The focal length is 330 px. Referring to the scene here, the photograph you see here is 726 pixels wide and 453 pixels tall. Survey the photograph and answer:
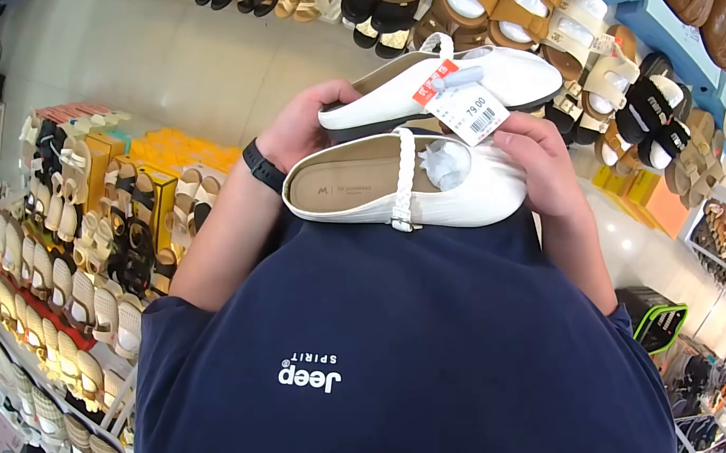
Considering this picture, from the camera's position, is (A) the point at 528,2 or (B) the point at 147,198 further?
(B) the point at 147,198

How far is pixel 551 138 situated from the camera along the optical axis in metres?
0.237

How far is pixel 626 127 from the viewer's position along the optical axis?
0.489 m

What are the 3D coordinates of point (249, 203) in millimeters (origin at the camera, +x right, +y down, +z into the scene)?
(-111, -24, 303)

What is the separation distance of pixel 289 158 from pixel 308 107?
5.0 centimetres

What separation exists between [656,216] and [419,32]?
1.059 meters

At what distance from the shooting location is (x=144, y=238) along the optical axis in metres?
0.972

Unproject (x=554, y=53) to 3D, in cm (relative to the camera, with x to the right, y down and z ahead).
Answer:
(32.8, -32.7, 45.1)

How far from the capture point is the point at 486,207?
0.265 metres

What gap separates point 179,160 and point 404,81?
1.258 metres

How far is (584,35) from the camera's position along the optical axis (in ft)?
1.315

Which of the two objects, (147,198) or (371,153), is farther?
(147,198)

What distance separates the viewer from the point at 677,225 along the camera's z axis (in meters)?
0.842

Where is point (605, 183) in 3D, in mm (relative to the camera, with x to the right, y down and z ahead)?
(988, -206, 1062)

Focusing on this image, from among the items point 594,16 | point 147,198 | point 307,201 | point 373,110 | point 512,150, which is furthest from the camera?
point 147,198

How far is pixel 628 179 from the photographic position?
943mm

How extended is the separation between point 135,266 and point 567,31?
154.2 centimetres

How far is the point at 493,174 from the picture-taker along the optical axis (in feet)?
0.827

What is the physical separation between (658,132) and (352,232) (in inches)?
26.63

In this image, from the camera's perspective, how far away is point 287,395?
0.162 metres

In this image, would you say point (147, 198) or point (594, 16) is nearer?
point (594, 16)

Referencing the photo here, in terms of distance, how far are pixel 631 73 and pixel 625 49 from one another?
79mm

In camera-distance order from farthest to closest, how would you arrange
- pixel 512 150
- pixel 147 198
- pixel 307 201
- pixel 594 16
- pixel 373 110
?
pixel 147 198
pixel 594 16
pixel 307 201
pixel 373 110
pixel 512 150
